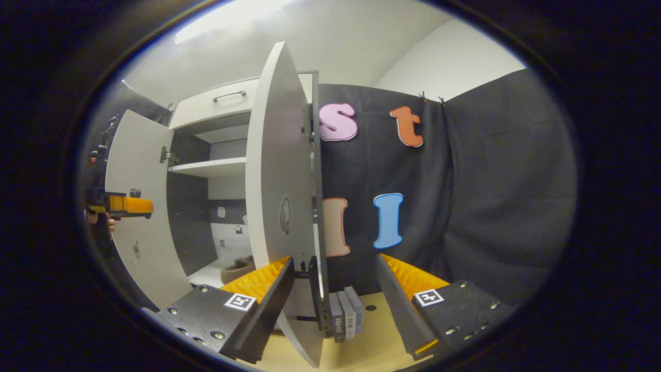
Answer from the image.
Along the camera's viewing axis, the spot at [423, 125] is 31.0 inches out.
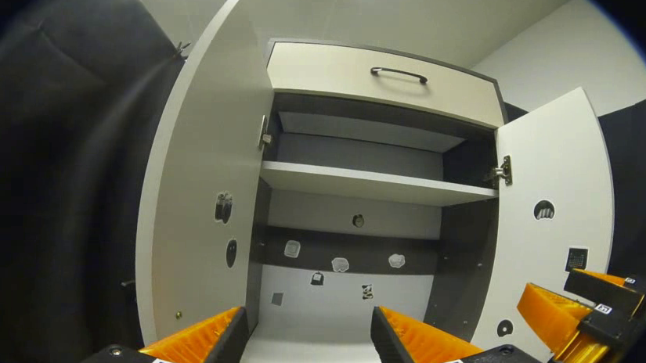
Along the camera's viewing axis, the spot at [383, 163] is 27.4 inches out.
